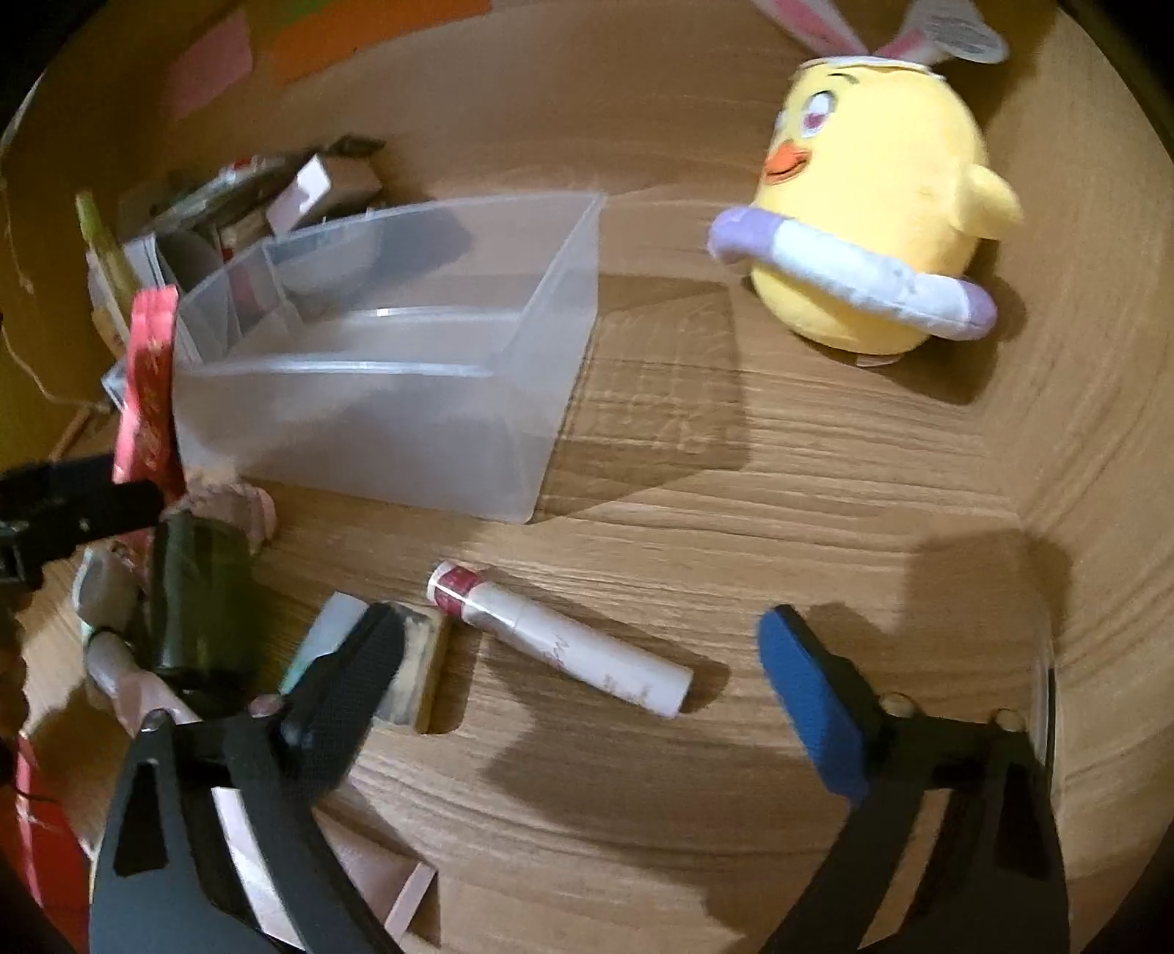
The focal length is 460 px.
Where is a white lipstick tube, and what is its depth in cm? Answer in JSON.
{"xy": [629, 674], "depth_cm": 11.5}
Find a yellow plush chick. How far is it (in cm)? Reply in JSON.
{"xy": [878, 153], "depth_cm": 11.9}
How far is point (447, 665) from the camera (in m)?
0.131
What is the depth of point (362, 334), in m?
0.266
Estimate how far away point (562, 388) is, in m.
0.184
